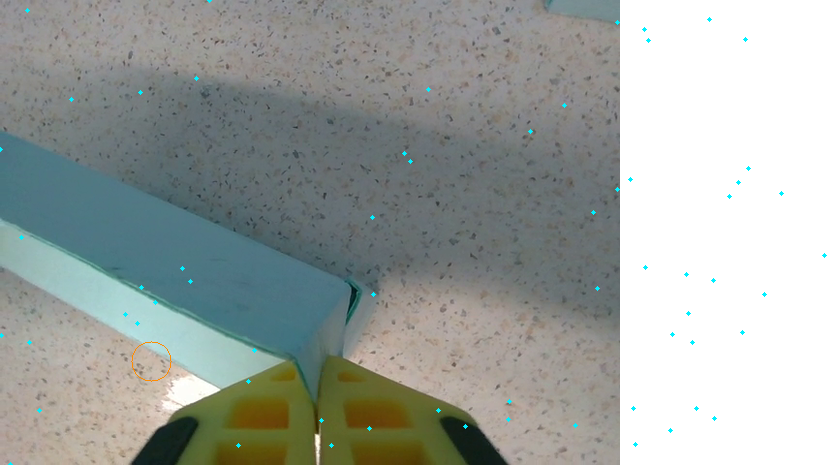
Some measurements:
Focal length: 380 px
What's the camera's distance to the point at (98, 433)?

22.7 cm

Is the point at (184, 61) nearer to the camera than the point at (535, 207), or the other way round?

the point at (535, 207)

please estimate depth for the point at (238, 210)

22.0 cm

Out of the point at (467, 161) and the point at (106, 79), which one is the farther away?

the point at (106, 79)

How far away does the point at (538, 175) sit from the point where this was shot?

18.7 cm

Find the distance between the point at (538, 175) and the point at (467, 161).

3.4 cm

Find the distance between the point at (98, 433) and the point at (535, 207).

27.6 cm

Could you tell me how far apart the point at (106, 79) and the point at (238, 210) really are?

13.4 cm

